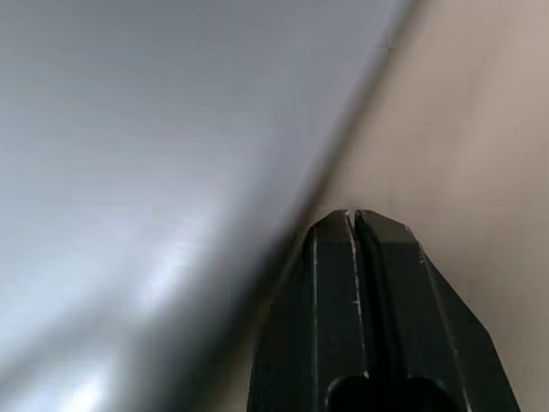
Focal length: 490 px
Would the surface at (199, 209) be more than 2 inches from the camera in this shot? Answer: yes
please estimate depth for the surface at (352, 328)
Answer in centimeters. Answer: approximately 6.4 centimeters
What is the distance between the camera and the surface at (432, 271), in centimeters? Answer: approximately 7.1 centimeters
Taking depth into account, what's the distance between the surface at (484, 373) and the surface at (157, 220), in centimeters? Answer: approximately 5.5 centimeters
